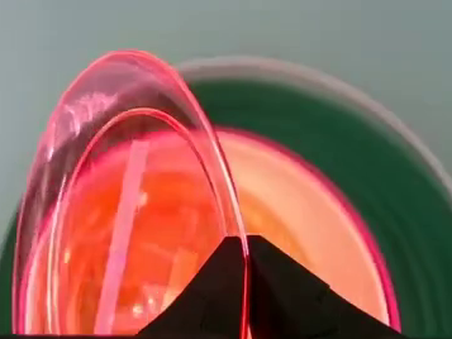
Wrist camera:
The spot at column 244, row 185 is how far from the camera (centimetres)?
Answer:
It's about 20.3 cm away.
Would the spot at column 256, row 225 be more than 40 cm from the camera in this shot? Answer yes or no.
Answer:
no
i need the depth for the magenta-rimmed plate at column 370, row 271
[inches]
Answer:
Somewhere near 7.2 in.
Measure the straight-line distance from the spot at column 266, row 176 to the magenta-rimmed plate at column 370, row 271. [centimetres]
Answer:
About 6.3 cm apart.
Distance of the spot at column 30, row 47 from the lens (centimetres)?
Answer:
Its depth is about 28.0 cm.
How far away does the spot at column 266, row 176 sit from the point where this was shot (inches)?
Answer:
7.9 in or so.
